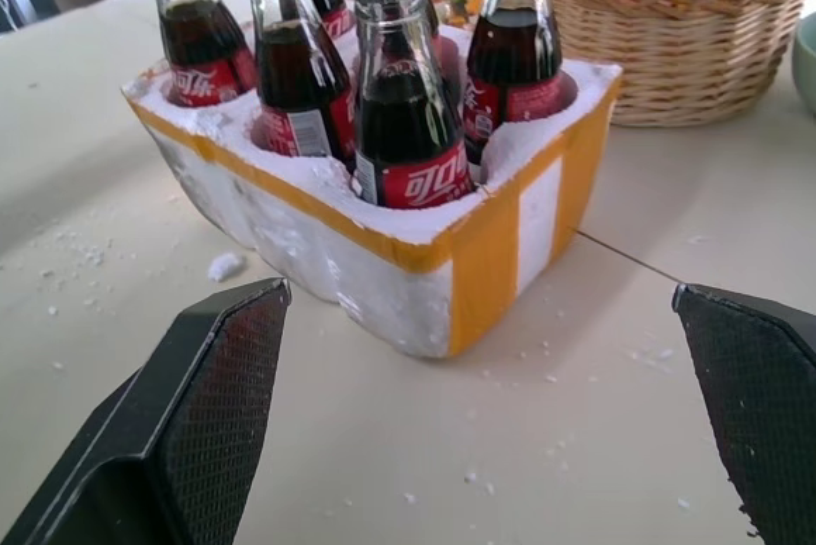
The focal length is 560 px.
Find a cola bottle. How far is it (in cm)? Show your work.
Location: (303, 76)
Opposite edges: (257, 58), (334, 47)
Size in pixels = √((334 - 257)² + (58 - 47)²) = 78 px
Physical size ≈ 3.6 cm
Distance from the camera = focal length × physical size / size in pixels = 560 × 3.6 / 78 = 25.8 cm
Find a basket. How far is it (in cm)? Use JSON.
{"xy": [699, 55], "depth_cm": 36.6}
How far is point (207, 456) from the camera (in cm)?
6.7
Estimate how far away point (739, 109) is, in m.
0.404
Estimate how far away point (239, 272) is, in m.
0.356
